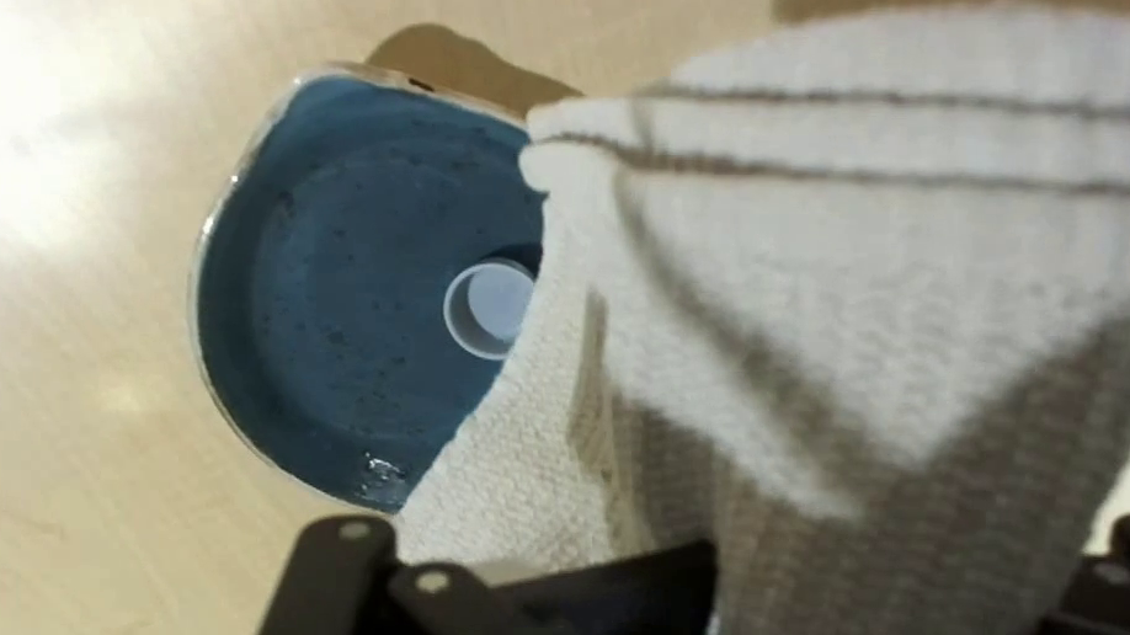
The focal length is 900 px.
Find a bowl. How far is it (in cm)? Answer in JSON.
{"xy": [356, 298], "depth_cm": 38.9}
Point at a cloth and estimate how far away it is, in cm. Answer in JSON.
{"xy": [872, 287], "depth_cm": 12.3}
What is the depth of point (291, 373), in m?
0.401
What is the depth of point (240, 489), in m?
0.435
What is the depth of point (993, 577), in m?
0.118
